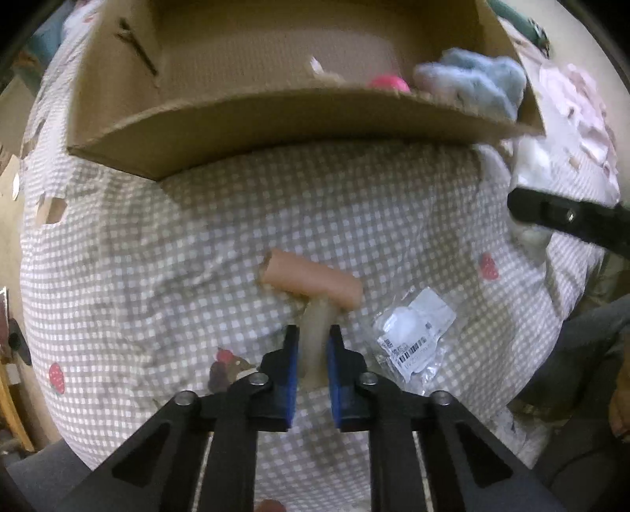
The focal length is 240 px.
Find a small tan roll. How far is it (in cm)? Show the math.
Position in the image: (289, 272)
Opposite edges: (266, 265), (362, 294)
Size in pixels = √((362 − 266)² + (294 − 265)²) = 100 px
Real size ≈ 5.1 cm
Depth = focal length × real size / size in pixels = 240 × 5.1 / 100 = 12.2 cm
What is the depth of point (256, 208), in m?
0.12
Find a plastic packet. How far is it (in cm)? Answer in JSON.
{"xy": [412, 334], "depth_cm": 12.2}
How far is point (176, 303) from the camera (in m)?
0.11
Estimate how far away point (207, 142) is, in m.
0.09
